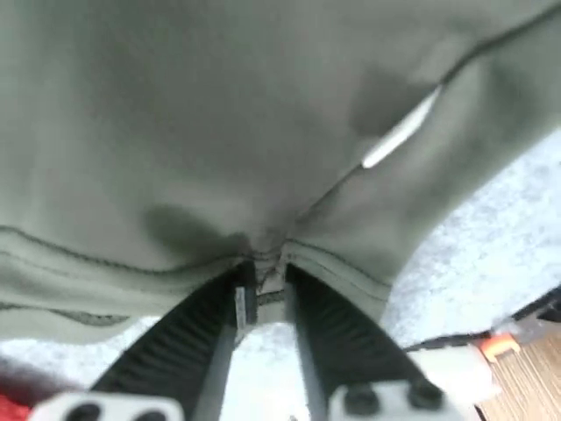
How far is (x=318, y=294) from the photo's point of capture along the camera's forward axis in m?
0.116

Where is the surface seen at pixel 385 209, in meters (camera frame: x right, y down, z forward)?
(0.035, -0.001, 0.130)

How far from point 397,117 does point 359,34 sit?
27 millimetres

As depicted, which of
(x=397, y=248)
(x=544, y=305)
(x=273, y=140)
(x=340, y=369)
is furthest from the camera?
(x=544, y=305)

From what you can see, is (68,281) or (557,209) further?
(557,209)

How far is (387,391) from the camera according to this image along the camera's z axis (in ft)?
0.255

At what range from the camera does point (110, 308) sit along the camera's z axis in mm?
133

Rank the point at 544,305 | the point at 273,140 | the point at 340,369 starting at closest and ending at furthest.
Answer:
the point at 340,369, the point at 273,140, the point at 544,305

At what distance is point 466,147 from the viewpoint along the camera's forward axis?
0.385ft

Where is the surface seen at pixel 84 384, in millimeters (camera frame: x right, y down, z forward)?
(-87, 78, 179)

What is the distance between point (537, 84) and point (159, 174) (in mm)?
103

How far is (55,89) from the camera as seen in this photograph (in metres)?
0.088

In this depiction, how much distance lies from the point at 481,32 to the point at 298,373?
172 mm

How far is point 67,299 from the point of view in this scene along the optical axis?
0.128 m

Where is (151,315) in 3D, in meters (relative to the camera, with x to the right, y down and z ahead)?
(-0.045, 0.037, 0.140)

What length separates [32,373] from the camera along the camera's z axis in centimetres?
16.5

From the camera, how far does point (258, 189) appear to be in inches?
4.67

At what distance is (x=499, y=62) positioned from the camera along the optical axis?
102 mm

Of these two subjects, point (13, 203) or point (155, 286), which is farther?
point (155, 286)

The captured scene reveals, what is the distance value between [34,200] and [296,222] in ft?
0.249

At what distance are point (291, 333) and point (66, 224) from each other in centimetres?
10.8

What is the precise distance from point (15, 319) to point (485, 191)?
167 millimetres

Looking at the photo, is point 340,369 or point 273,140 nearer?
point 340,369
